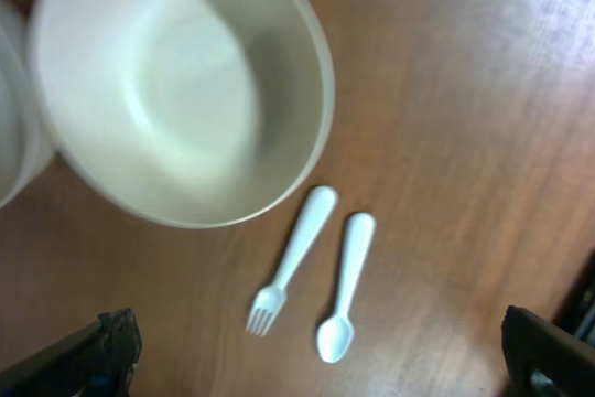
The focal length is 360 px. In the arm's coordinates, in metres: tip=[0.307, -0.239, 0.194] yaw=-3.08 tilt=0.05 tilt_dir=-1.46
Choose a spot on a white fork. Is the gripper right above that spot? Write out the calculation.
White fork: at (321, 200)
Where the gripper would land: (313, 159)
Error right in the picture ≈ 0.005 m
Error up in the picture ≈ -0.042 m
Picture right, in the arm's axes = (cos(yaw), sin(yaw)) = (cos(-3.08), sin(-3.08)) = (-0.998, -0.062)
Picture up, in the arm's axes = (-sin(yaw), cos(yaw)) = (0.062, -0.998)
Move = error right × picture right + error up × picture up = 0.005 × (-0.998, -0.062) + (-0.042) × (0.062, -0.998) = (-0.008, 0.042) m
New position = tip + move = (0.307, -0.239) + (-0.008, 0.042) = (0.299, -0.197) m
Distance to move = √((-0.008)² + 0.042²) = 0.043 m
Lined up (within 0.02 m)? 0.043 ≥ 0.02, so no
